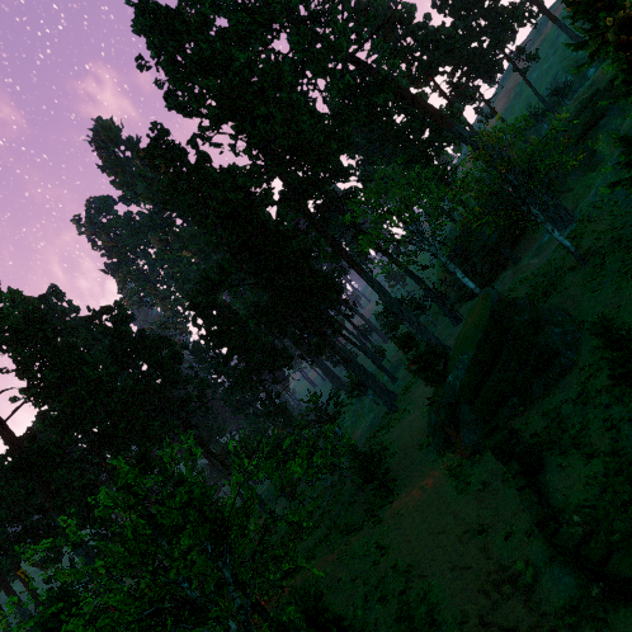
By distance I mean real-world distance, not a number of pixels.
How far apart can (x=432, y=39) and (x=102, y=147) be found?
61.7 metres

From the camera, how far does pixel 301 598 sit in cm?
550

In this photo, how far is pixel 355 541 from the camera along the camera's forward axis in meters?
22.0

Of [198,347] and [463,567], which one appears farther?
[198,347]

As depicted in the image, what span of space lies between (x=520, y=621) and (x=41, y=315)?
43.7m

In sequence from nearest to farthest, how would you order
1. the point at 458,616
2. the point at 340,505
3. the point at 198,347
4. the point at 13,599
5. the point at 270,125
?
the point at 13,599 → the point at 458,616 → the point at 340,505 → the point at 270,125 → the point at 198,347

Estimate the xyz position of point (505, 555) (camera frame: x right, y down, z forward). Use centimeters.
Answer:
(648, 818, 1335)

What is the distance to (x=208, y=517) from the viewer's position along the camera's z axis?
73.7ft

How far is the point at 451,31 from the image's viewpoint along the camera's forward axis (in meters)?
49.2

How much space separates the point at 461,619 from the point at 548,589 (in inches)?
121

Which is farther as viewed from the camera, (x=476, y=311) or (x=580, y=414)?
(x=476, y=311)

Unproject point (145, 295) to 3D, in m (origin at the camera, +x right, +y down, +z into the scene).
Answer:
(-33.11, -3.95, 81.68)

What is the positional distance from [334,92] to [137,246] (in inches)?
2274

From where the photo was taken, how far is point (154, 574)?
65.2 feet

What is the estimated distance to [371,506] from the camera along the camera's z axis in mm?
24667

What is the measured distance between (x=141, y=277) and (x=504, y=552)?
3139 inches

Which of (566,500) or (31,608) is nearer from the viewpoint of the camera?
(566,500)

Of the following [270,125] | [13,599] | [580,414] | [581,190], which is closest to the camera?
[13,599]

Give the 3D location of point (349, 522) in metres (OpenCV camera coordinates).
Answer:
(2.13, 12.84, 24.96)

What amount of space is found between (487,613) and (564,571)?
9.43 ft

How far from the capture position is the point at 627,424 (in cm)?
1315

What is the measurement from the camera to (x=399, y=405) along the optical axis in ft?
121

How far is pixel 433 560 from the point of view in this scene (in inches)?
620
